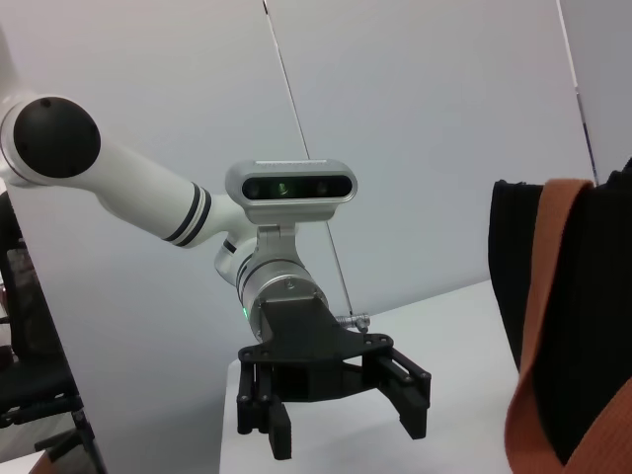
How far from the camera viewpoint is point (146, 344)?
0.854 m

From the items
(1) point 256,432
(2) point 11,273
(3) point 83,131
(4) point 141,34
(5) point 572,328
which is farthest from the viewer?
(2) point 11,273

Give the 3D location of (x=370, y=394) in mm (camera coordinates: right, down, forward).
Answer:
(48, 157, 600)

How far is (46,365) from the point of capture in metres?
1.926

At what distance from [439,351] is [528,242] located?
348 mm

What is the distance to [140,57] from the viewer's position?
807 millimetres

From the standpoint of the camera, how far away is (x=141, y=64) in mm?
808

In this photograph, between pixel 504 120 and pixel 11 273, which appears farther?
pixel 11 273

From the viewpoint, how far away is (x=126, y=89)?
809 mm

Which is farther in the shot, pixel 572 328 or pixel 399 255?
pixel 399 255

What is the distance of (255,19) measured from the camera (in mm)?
821

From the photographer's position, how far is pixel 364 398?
23.41 inches

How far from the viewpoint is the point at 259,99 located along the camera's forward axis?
832 mm

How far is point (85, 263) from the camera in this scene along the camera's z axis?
83.5 centimetres

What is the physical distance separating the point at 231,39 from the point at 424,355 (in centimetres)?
49.0

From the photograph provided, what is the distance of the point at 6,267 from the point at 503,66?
5.581 ft

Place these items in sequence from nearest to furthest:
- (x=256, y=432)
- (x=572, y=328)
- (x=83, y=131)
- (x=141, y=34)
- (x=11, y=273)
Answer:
(x=572, y=328)
(x=83, y=131)
(x=256, y=432)
(x=141, y=34)
(x=11, y=273)

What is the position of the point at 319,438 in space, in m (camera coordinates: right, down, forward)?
(-0.003, 0.180, 0.538)

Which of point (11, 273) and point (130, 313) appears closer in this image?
point (130, 313)

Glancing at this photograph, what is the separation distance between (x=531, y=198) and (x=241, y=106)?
1.869 feet

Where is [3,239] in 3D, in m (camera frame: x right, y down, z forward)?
(-1.017, 0.003, 1.924)

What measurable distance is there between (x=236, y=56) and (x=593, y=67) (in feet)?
1.685

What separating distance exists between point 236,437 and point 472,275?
464mm
